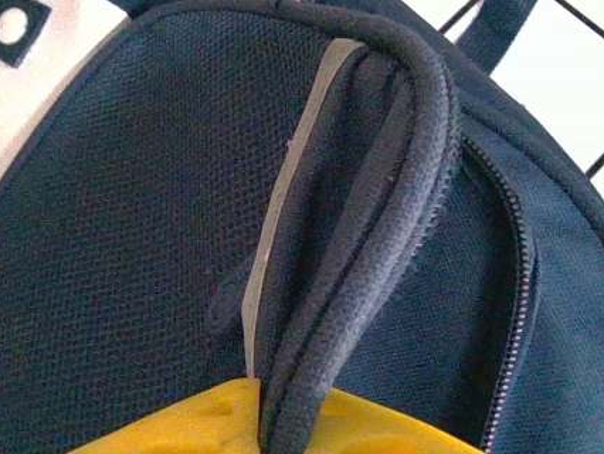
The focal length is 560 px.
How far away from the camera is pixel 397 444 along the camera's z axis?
72 mm

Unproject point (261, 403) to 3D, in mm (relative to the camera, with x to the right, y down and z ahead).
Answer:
(-6, 25, 80)

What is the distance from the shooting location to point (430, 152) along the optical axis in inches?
3.08

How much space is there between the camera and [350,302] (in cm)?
7.4

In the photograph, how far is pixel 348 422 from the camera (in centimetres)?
7.7

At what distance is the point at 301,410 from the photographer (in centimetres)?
7.0

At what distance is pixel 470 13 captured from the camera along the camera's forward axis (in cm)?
29.3

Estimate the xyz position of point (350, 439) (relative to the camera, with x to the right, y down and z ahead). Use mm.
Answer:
(6, 27, 73)

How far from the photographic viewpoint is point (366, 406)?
8.3 centimetres

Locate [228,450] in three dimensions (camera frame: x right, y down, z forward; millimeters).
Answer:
(-9, 27, 69)

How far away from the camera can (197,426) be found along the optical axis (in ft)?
0.245

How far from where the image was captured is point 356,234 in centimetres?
7.9
